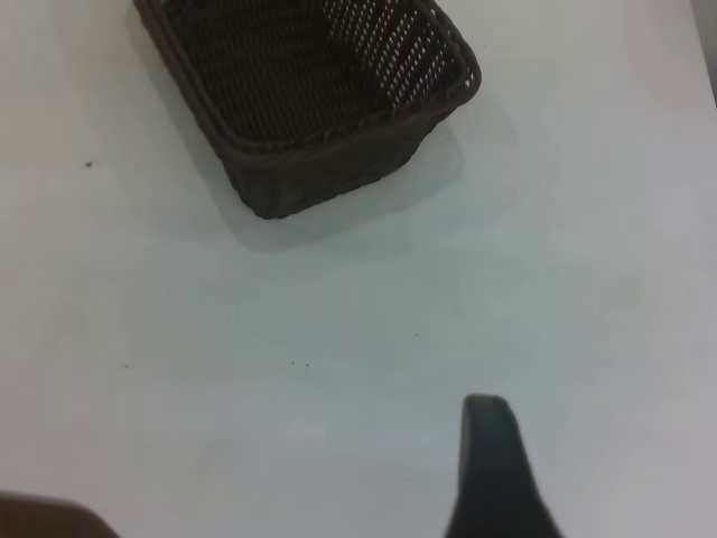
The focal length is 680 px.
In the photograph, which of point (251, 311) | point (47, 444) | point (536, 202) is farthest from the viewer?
point (536, 202)

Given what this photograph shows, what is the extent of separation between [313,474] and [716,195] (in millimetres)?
401

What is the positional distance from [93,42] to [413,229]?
0.33 m

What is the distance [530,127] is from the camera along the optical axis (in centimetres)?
58.9

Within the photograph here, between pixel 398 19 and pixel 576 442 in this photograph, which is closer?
pixel 576 442

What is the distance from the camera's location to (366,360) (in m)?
0.47

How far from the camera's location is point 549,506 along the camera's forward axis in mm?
428

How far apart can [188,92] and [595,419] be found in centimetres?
34.2

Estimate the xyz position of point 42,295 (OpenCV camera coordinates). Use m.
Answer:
(-0.213, 0.014, 0.472)

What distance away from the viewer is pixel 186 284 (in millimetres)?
484

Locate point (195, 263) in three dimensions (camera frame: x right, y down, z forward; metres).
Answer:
(-0.113, -0.008, 0.494)

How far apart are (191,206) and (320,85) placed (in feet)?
0.51

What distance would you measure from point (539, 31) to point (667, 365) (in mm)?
342

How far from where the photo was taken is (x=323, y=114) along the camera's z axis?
558 mm

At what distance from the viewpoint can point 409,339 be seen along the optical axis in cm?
47.7

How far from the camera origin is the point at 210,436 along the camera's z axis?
43.1cm

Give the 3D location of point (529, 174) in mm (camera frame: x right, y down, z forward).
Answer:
(145, -83, 562)

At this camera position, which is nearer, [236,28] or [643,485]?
[643,485]

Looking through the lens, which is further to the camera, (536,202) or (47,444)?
(536,202)

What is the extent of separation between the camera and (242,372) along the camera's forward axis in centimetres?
45.4

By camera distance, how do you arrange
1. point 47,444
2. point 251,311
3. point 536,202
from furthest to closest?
point 536,202 → point 251,311 → point 47,444

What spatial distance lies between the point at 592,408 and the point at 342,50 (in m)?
0.35

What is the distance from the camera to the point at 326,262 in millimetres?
503
